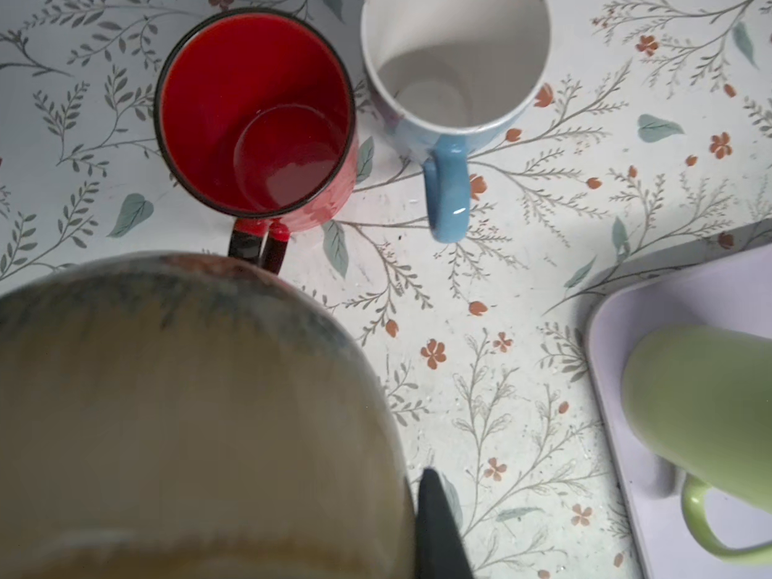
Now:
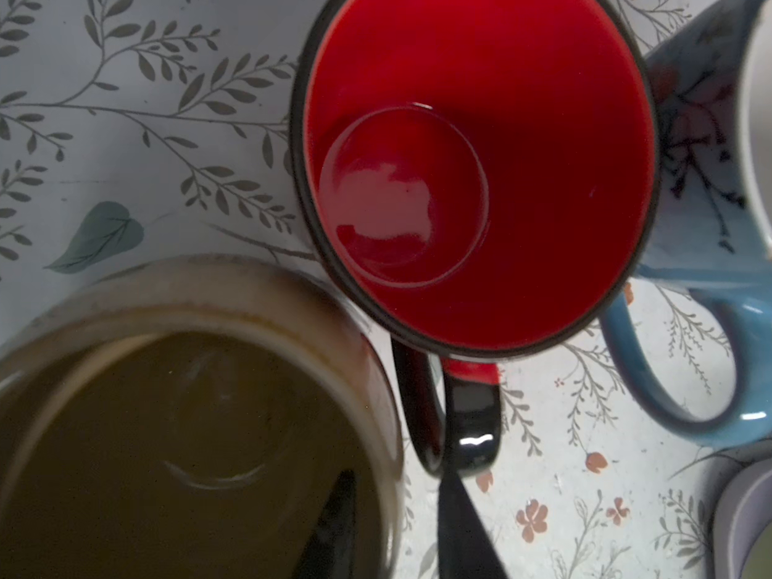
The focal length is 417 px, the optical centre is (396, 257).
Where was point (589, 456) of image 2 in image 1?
[471, 304]
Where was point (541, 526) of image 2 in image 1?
[441, 357]
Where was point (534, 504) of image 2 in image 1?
[432, 342]
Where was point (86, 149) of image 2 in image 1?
[117, 167]
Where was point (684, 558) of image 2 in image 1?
[569, 373]
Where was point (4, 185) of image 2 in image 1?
[80, 196]
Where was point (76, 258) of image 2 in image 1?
[121, 228]
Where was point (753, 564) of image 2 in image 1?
[627, 370]
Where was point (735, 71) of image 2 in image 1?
[361, 26]
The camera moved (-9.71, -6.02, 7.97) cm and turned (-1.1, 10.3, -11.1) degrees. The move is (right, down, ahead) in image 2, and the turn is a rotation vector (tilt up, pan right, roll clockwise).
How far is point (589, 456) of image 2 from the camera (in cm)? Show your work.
Same point in image 1: (471, 304)
Lens distortion: small, but non-square pixels can throw off triangulation
Depth by eye ≈ 19.6 cm
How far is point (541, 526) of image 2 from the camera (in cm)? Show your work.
Same point in image 1: (441, 357)
Lens distortion: small, but non-square pixels can throw off triangulation
Depth by eye ≈ 19.0 cm
